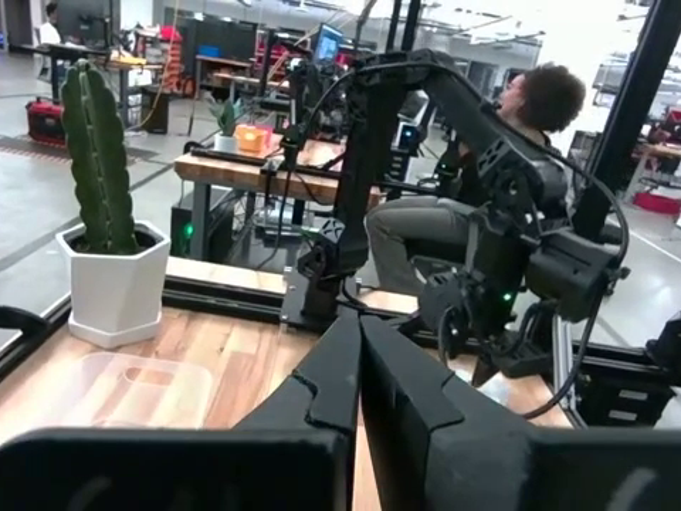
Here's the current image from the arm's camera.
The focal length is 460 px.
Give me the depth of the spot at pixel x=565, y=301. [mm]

479 mm

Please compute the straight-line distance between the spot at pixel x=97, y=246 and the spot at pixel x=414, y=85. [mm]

476 mm

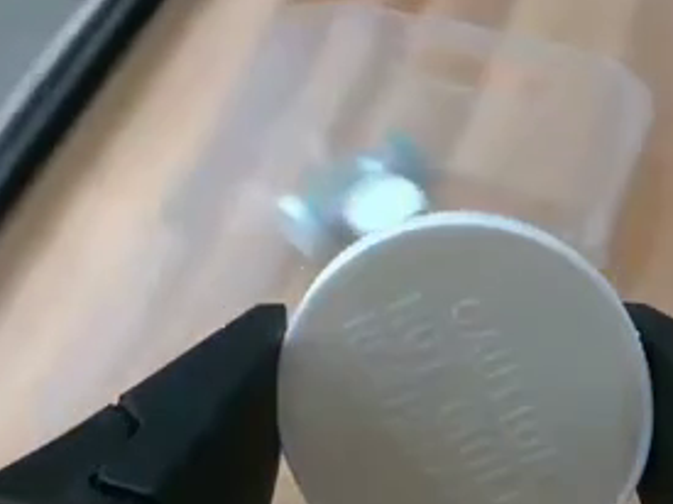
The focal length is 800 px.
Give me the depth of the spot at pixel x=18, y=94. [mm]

402 mm

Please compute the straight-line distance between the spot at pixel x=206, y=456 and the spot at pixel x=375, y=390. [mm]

26 mm

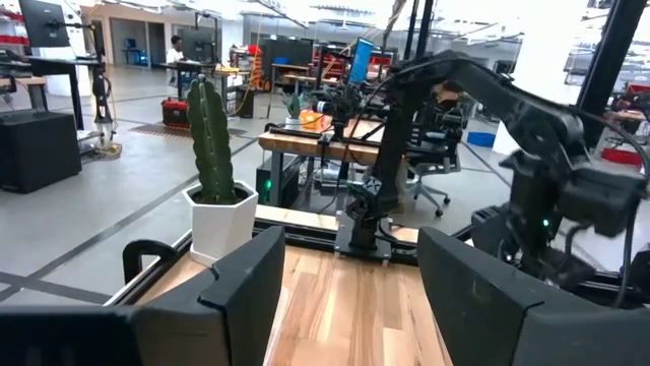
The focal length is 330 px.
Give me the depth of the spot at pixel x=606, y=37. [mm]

555 mm

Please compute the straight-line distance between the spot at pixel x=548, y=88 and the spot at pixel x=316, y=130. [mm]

4227 mm

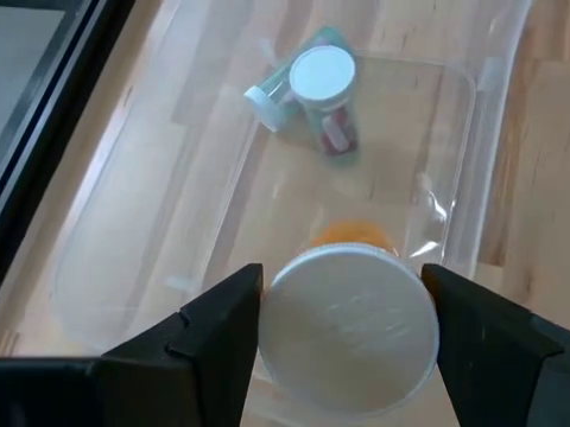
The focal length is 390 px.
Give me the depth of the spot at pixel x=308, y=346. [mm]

92 mm

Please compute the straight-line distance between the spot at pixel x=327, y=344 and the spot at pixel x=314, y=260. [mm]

21 mm

